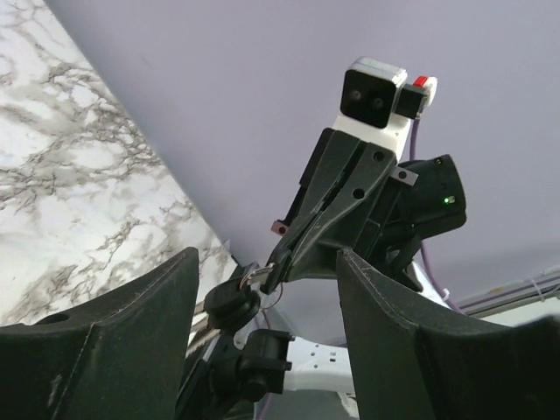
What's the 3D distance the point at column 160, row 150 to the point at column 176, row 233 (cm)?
19.4 cm
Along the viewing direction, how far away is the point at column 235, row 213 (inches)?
30.4 in
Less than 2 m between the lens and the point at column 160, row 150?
yep
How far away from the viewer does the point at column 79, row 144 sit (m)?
0.541 m
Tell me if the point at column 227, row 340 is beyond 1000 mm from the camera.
nope
